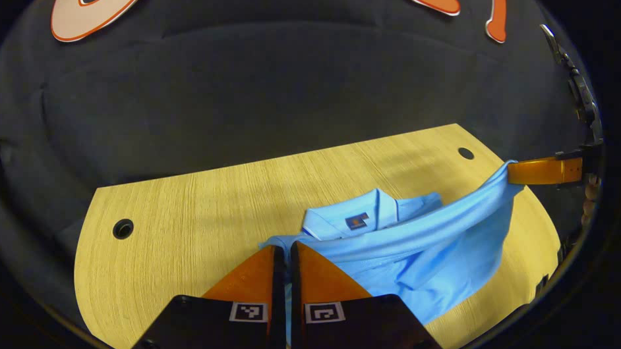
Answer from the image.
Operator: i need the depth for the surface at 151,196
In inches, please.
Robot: 13.5 inches.
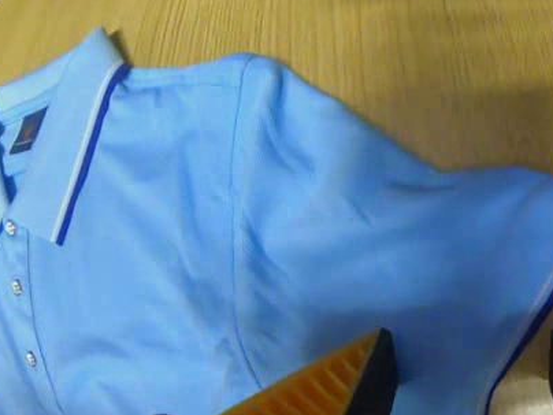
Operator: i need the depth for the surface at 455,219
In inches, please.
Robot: 5.3 inches.
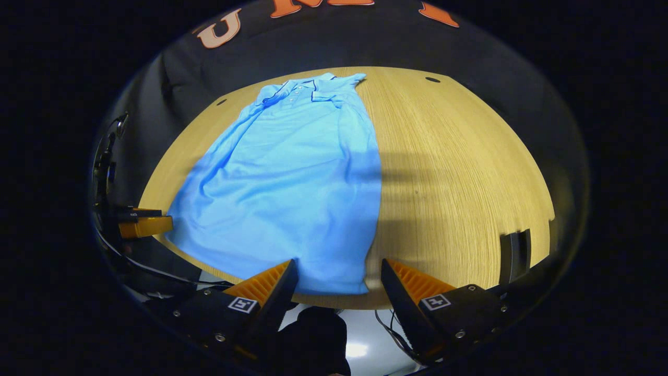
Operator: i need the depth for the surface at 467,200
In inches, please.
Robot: 5.8 inches.
